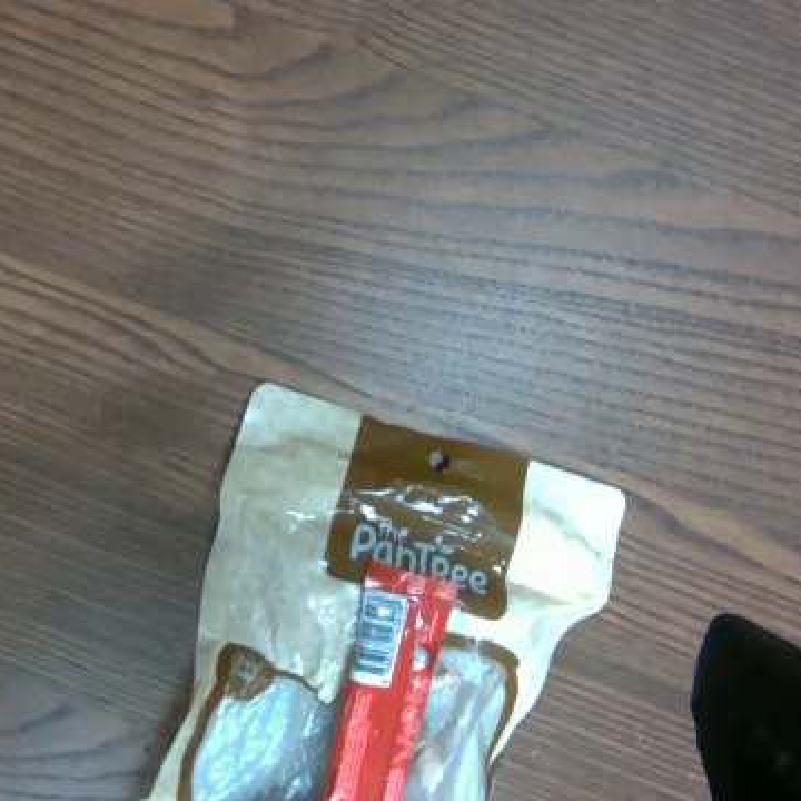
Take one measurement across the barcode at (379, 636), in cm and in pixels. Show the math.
Real size ≈ 3.2 cm
Endpoints: (373, 683), (386, 593)
Size in the image = sqrt((386 - 373)^2 + (683 - 593)^2) = 91 px
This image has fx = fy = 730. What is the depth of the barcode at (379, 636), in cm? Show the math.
Depth = focal length * real size / size in the image = 730 * 3.2 / 91 = 25.7 cm
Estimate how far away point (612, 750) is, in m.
0.293
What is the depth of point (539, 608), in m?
0.270
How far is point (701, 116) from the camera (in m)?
0.285
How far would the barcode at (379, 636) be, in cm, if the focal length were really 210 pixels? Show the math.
Depth = focal length * real size / size in the image = 210 * 3.2 / 91 = 7.4 cm
